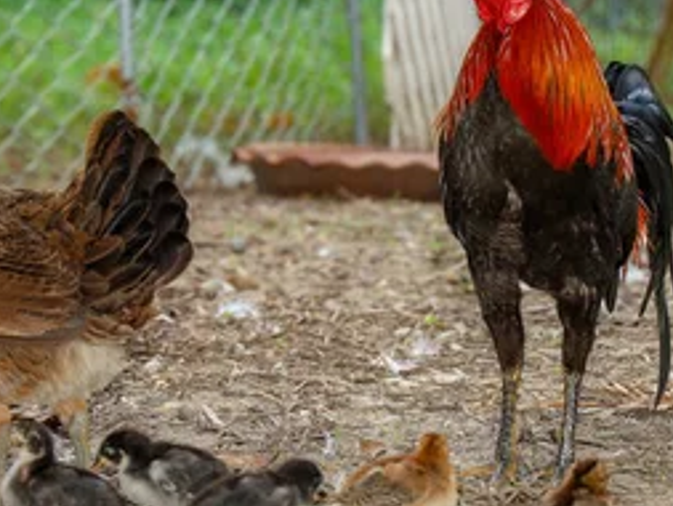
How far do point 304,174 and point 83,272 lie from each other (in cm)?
362

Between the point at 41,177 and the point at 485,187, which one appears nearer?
the point at 485,187

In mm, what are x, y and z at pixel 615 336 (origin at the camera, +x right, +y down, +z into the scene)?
(887, 266, 5645)

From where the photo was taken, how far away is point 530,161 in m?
4.05

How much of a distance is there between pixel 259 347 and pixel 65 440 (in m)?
0.89

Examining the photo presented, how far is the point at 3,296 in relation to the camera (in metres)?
4.04

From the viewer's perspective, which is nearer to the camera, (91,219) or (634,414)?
(91,219)

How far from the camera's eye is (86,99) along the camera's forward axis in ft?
27.7

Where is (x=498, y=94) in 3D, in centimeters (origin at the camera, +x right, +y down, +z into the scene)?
(37, -36, 405)

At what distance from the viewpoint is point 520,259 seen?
165 inches

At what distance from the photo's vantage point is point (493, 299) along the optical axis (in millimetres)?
4278

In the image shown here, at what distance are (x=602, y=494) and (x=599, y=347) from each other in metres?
1.82

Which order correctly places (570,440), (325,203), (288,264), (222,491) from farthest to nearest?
(325,203) > (288,264) > (570,440) > (222,491)

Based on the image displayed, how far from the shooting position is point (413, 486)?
3860mm

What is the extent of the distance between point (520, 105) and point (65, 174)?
4.05 metres

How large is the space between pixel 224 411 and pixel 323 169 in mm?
2853

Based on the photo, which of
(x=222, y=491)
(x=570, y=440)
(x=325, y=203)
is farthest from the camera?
(x=325, y=203)

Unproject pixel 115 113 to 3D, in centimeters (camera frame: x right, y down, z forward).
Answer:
(-52, -33, 415)

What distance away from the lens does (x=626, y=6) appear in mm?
10151

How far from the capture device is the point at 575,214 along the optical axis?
4151 millimetres

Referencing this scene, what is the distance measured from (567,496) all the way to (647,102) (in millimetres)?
1337

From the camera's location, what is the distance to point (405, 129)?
326 inches

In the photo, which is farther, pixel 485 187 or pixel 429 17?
pixel 429 17
